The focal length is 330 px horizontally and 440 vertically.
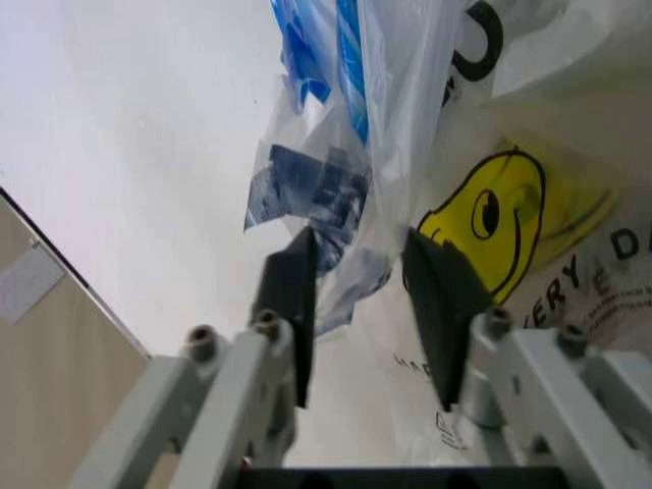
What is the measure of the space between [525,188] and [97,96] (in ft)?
1.62

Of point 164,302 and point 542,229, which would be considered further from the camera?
point 164,302

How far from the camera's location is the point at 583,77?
0.521 feet

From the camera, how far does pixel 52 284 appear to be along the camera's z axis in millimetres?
1831

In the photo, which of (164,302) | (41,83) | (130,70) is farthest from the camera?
(164,302)

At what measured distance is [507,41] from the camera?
0.554 ft

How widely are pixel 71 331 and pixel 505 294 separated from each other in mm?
2233

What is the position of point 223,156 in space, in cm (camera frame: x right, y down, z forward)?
(-10.7, -7.2, 35.8)

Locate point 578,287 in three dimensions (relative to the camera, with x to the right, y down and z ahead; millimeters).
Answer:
(148, 19, 189)

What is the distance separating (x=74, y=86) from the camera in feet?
1.46

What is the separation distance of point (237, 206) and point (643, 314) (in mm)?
347

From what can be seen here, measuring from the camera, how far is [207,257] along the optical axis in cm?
46.8

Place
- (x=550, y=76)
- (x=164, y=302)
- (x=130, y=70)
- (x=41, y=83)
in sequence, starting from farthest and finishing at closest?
1. (x=164, y=302)
2. (x=41, y=83)
3. (x=130, y=70)
4. (x=550, y=76)

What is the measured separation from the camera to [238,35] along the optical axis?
281mm

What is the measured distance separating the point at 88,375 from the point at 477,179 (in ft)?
7.16

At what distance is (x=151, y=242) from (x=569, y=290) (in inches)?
21.52

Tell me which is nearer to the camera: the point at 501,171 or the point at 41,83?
the point at 501,171

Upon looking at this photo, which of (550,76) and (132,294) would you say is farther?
(132,294)

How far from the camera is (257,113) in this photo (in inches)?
12.10

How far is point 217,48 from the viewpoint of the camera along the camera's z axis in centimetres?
30.0

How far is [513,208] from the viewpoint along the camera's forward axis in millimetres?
191

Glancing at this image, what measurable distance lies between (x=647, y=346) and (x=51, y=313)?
7.665ft

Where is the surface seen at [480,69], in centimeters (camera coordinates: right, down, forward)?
(8.7, -7.2, 18.0)
